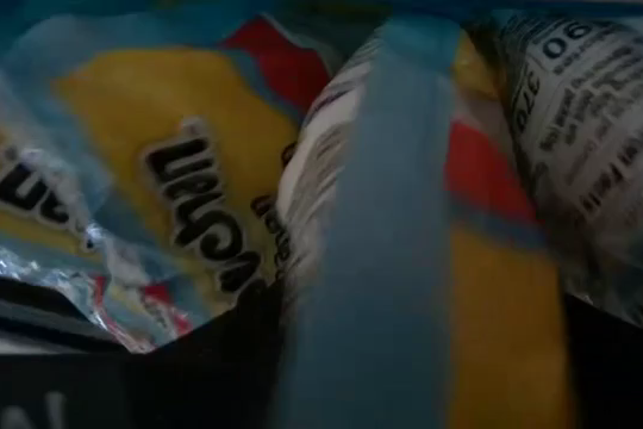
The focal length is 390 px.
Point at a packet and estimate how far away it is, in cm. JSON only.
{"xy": [161, 97], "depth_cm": 11.5}
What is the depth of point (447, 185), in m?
0.077
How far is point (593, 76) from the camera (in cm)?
9.4
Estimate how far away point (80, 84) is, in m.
0.111
